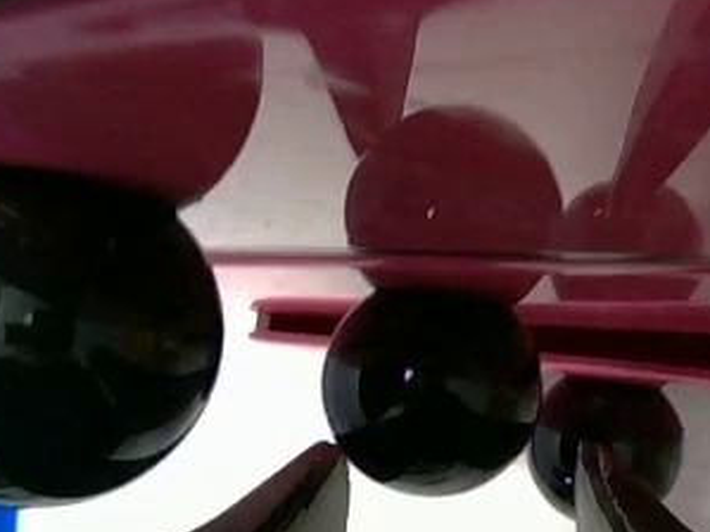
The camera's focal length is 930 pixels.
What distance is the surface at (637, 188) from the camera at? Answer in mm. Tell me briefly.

About 68 millimeters.

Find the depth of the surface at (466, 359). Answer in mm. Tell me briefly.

120 millimeters from the camera.

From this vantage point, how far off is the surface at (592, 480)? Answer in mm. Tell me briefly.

The camera is 125 millimeters from the surface at (592, 480).

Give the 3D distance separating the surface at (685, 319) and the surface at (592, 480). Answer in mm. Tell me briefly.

Around 26 millimeters.

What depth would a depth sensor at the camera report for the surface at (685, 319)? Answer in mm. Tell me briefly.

Close to 125 millimeters.

